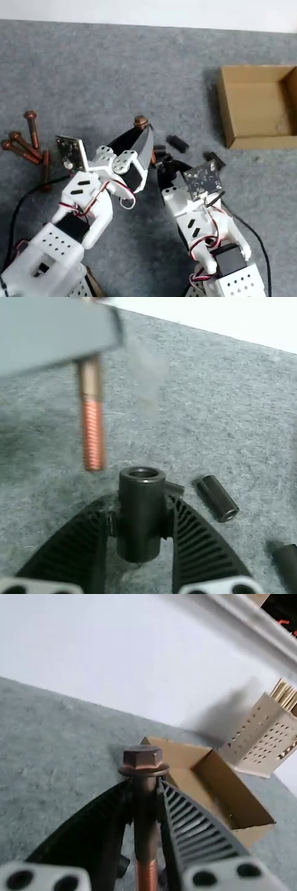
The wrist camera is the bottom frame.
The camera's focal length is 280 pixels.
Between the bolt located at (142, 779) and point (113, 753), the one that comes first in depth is the bolt located at (142, 779).
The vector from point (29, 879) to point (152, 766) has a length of 5.4 cm.
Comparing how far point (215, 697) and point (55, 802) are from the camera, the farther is point (215, 697).
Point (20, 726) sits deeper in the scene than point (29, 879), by 26.6 cm.
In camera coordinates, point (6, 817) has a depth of 23.9 cm.
